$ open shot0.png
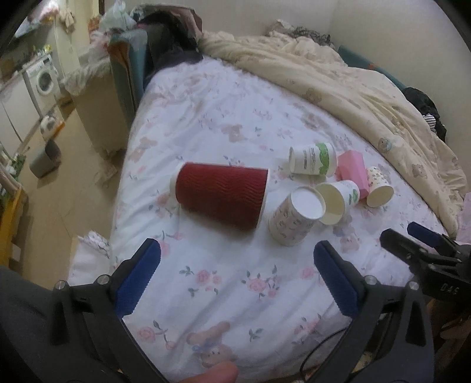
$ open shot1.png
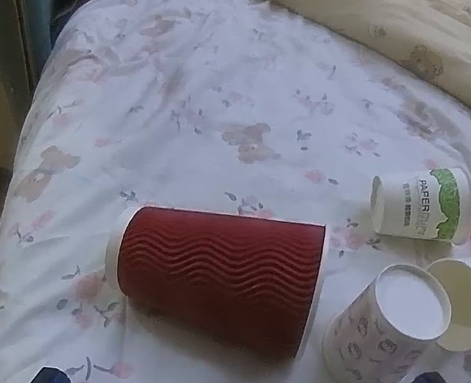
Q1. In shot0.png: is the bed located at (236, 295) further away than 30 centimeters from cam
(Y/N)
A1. N

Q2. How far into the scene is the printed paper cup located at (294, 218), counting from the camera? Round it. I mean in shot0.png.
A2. 22 centimeters

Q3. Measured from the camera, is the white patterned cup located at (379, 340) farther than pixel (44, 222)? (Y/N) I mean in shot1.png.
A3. N

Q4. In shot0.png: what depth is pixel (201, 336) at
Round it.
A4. 15 centimeters

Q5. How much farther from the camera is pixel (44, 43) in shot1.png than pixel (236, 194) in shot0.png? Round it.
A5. 27 centimeters

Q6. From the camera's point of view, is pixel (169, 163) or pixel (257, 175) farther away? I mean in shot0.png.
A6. Pixel (169, 163)

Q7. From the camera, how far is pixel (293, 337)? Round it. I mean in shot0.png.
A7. 16 centimeters

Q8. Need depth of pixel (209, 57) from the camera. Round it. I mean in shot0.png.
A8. 74 centimeters

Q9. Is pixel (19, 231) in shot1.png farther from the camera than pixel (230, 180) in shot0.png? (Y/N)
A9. Y

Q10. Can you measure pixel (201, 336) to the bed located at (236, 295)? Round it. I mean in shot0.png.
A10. 7 centimeters

